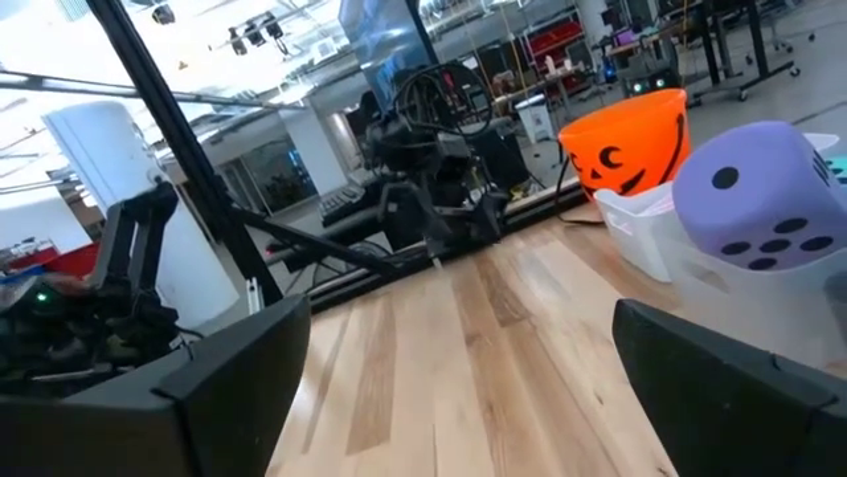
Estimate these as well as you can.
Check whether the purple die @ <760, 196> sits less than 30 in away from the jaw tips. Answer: Yes
